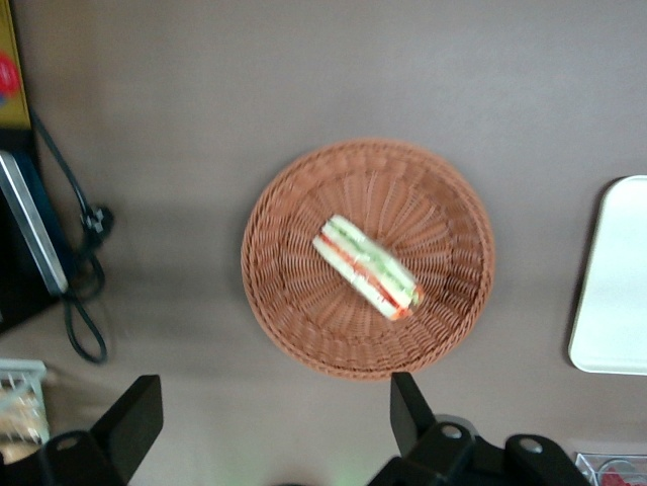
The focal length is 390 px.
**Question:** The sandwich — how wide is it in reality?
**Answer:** 51 millimeters

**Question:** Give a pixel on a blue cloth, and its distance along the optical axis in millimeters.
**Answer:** no blue cloth in this image

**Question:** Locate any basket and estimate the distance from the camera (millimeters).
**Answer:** [304, 305], 515 millimeters

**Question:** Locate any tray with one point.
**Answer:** [617, 285]

